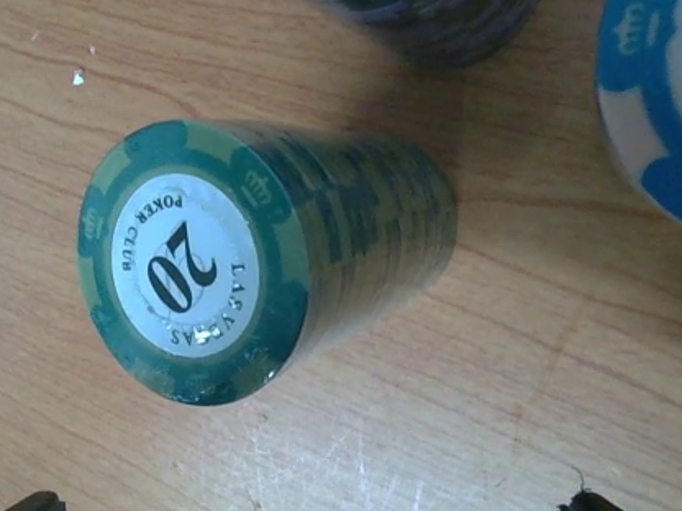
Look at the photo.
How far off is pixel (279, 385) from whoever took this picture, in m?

about 0.162 metres

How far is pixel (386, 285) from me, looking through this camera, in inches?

about 4.3 inches

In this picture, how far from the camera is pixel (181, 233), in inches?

about 3.4 inches

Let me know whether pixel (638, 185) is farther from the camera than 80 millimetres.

no

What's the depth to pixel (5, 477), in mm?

about 209 millimetres

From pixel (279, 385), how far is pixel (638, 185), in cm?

about 11.3 centimetres

